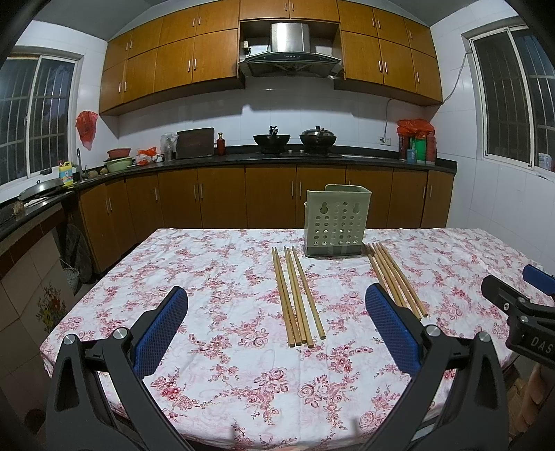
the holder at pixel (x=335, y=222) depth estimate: 42.6 cm
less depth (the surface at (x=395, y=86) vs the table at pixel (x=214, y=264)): the table at pixel (x=214, y=264)
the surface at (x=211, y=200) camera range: 162.6 cm
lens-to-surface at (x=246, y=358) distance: 21.8 cm
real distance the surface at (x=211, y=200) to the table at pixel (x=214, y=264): 129.8 cm
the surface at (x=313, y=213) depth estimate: 41.8 cm
